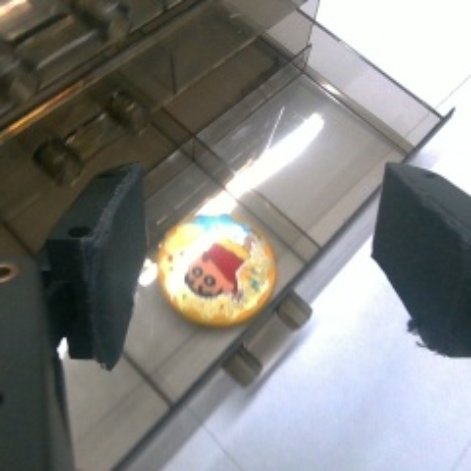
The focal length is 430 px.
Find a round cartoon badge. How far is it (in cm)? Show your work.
Location: (216, 263)
Endpoints: (159, 271), (273, 271)
Apparent size = 273 - 159 = 114 px
Physical size ≈ 4.1 cm
Depth = focal length × physical size / apparent size = 430 × 4.1 / 114 = 15.5 cm
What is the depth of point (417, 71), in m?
0.211
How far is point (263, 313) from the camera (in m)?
0.137
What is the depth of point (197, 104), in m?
0.162
